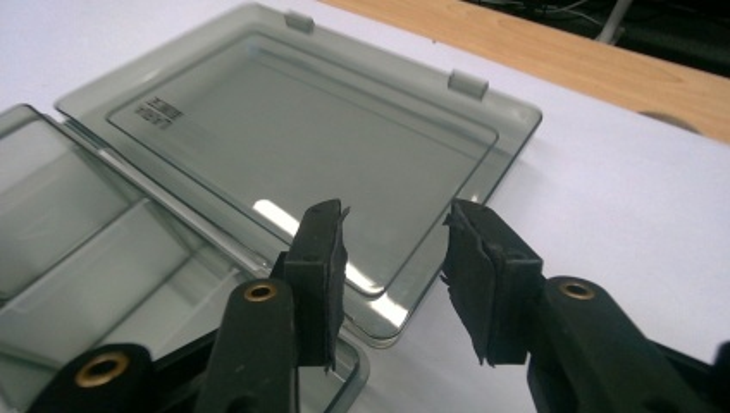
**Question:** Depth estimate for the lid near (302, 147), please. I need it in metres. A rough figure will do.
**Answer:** 0.21 m or so.

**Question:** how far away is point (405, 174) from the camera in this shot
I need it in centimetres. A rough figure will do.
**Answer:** Somewhere near 19 cm.

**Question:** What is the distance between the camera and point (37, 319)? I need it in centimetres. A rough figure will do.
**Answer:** It's about 12 cm away.

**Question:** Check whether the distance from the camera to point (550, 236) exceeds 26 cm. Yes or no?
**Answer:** no

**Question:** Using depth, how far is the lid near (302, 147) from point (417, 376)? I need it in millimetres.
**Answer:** I'd say 130 mm.

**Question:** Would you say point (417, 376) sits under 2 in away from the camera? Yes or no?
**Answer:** no

